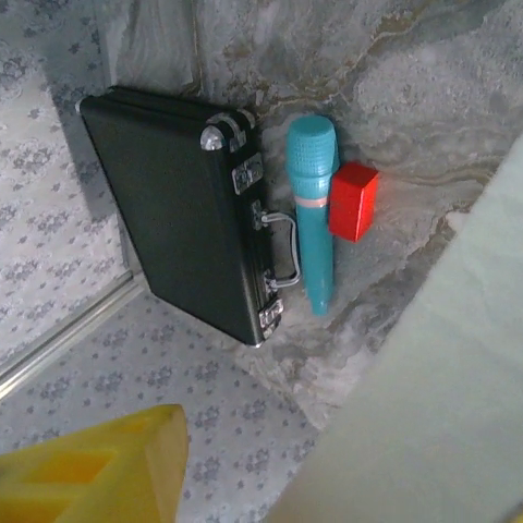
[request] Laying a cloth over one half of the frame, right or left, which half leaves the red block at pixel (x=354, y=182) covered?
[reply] Right.
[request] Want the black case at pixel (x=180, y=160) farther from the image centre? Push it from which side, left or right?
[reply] Right.
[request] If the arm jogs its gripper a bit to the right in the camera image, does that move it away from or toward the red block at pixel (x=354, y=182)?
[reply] Toward.
